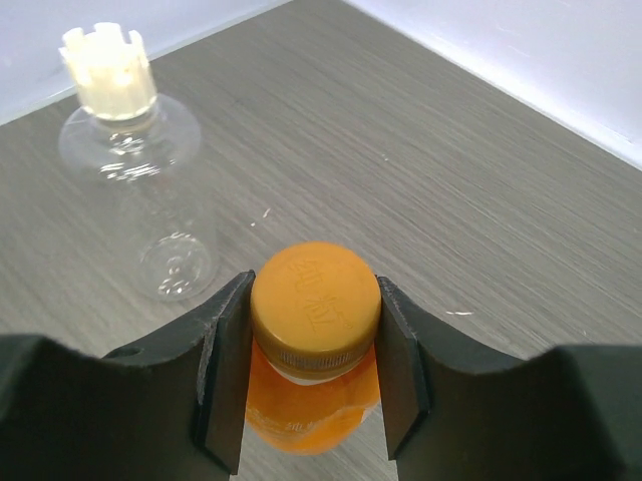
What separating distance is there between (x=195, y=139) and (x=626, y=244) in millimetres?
427

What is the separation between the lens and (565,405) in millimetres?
37

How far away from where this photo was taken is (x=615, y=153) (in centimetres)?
48.2

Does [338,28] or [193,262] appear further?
[338,28]

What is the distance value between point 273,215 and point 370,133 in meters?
0.158

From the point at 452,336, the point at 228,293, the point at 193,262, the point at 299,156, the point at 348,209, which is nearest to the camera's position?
the point at 452,336

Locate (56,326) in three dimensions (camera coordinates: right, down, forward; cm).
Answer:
(-18.7, 6.1, 27.4)

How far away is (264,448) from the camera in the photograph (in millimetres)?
251

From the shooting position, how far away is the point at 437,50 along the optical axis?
0.559 meters

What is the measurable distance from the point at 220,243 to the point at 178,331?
0.245 meters

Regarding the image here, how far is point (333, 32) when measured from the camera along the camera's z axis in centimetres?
53.8

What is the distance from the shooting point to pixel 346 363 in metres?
0.112

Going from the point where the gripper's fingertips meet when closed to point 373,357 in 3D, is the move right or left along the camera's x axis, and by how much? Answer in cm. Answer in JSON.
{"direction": "right", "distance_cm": 2.0}

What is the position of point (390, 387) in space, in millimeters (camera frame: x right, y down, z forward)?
(19, 42, 110)

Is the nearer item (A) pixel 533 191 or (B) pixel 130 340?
(B) pixel 130 340

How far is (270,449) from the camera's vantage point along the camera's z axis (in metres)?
0.250

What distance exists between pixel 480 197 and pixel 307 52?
287mm

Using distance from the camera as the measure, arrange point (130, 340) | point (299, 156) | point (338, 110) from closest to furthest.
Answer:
point (130, 340) → point (299, 156) → point (338, 110)

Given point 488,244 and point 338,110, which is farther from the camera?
point 338,110

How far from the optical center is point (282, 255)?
121mm

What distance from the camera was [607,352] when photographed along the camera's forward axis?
34mm

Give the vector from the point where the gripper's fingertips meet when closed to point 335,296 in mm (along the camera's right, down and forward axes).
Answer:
(7, -2, -36)

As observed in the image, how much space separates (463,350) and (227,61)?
1.565 feet

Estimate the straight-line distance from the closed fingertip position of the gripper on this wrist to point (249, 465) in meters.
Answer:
0.162

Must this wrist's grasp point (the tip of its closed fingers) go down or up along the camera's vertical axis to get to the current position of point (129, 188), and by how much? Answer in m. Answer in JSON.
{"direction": "up", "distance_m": 0.043}

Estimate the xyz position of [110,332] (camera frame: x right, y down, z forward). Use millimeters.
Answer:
(-151, 66, 277)

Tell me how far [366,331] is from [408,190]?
0.994 feet
